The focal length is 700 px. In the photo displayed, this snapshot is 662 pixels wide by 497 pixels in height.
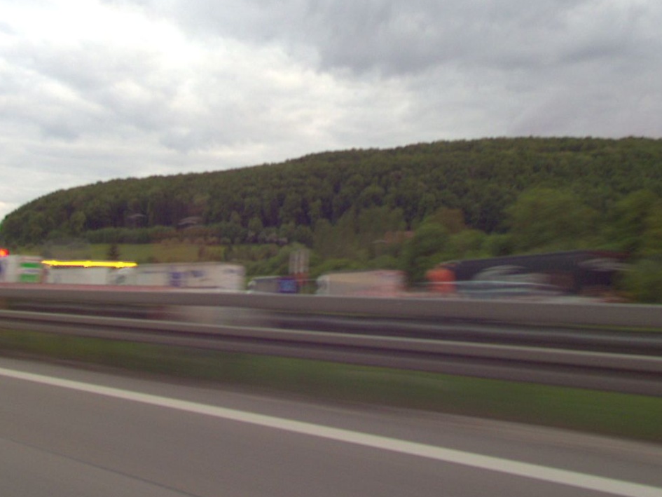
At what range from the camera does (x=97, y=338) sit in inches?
405

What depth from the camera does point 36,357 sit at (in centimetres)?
1190

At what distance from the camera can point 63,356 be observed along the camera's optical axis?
466 inches

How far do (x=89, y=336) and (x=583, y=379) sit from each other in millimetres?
7227

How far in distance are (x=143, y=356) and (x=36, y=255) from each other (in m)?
54.4

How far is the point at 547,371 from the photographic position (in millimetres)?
6400

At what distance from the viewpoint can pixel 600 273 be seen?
39766 mm

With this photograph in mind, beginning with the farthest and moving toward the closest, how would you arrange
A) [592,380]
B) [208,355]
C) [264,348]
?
[208,355] > [264,348] > [592,380]

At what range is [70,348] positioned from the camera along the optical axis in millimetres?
12155

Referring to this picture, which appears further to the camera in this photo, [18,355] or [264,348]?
[18,355]

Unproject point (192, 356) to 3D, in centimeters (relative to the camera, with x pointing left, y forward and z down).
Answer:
(220, 1088, 166)

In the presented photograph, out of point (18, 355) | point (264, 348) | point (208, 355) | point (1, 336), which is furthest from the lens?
point (1, 336)

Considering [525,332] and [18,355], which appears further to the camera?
[18,355]

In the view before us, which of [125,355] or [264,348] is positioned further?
[125,355]

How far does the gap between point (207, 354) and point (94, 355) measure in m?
2.13

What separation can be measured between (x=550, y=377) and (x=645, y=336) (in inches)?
132

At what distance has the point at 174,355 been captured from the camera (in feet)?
36.9

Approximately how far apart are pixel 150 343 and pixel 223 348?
146 cm

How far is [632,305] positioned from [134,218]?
162ft

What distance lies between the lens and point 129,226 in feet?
170

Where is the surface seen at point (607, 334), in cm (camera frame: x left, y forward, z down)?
(-351, 936, 107)

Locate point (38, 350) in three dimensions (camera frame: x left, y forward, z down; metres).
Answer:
(5.42, 12.42, 1.82)

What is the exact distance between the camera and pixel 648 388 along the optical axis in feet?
19.3
